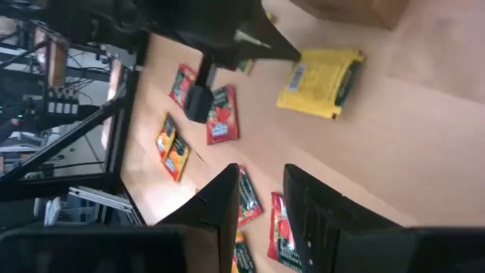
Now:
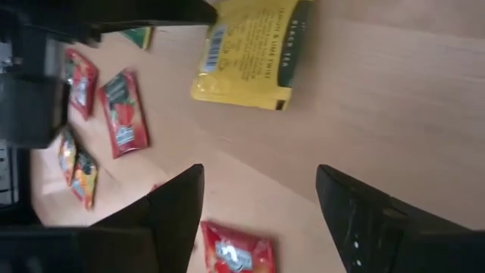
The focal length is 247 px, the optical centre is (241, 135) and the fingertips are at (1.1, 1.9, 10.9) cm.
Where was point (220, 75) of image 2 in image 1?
[299, 94]
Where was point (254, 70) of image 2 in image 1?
[322, 95]
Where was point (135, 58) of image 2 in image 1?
[237, 78]
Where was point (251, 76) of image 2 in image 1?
[319, 98]
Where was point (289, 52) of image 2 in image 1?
[344, 88]
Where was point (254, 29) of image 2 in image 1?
[324, 71]
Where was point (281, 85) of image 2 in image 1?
[336, 104]
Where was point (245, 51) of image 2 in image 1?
[317, 83]
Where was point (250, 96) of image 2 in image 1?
[316, 109]
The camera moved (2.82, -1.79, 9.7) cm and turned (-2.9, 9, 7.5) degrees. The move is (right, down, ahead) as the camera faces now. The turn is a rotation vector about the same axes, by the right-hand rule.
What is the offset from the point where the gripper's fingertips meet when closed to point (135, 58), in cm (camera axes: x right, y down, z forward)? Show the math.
In image 1: (237, 78)
Lens distortion: small
Without the rotation = (237, 78) rotated by (2.9, -9, -7.5) degrees = (189, 67)
Parallax in x = 189 − 135 = 54 px
Pixels from centre = 189 − 241 = -52 px
Depth = (focal length × move right − pixels from centre × move ahead) ÷ parallax = (247 × 2.82 − (-52) × 9.7) ÷ 54 = (696.54 − (-504.4)) ÷ 54 = 1200.94 ÷ 54 = 22.2 cm
Right of the camera = (x − centre x) × depth ÷ focal length = (135 − 241) × 22.2 ÷ 247 = -9.5 cm
Down from the camera = (y − centre y) × depth ÷ focal length = (58 − 135) × 22.2 ÷ 247 = -6.9 cm
From the fingertips = (right, down, depth) − fingertips = (-9.5, -6.9, 22.2) − (1.1, 1.9, 10.9) = (-10.6, -8.8, 11.3) cm
If I closed now, would that point be between the fingertips? no
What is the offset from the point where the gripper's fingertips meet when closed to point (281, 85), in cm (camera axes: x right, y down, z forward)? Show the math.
In image 1: (336, 104)
Lens distortion: small, but there's too little parallax to triangulate reliably
Depth ≈ 12.2 cm
Right of the camera = (x − centre x) × depth ÷ focal length = (281 − 241) × 12.2 ÷ 247 = 2.0 cm
Down from the camera = (y − centre y) × depth ÷ focal length = (85 − 135) × 12.2 ÷ 247 = -2.5 cm
From the fingertips = (right, down, depth) − fingertips = (2.0, -2.5, 12.2) − (1.1, 1.9, 10.9) = (0.9, -4.4, 1.3) cm
If I closed now, would that point be between the fingertips? no
